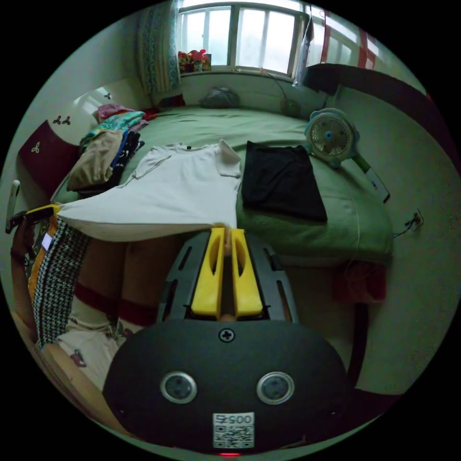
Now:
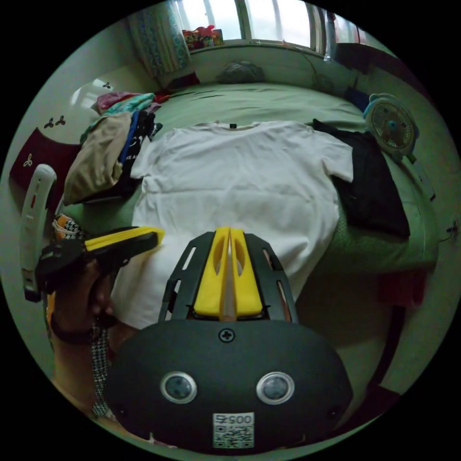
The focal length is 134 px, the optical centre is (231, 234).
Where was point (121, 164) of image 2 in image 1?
[112, 168]
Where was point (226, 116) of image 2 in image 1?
[189, 140]
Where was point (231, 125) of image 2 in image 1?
[188, 147]
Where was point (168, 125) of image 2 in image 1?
[148, 143]
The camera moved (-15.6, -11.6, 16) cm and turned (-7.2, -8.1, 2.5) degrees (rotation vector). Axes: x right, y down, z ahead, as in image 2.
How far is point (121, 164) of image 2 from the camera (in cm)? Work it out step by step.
Match in image 1: (112, 168)
Lens distortion: too large to triangulate
Estimated depth ≈ 29.3 cm
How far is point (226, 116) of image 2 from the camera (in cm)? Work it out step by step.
Match in image 1: (189, 140)
Lens distortion: too large to triangulate
Estimated depth ≈ 40.8 cm
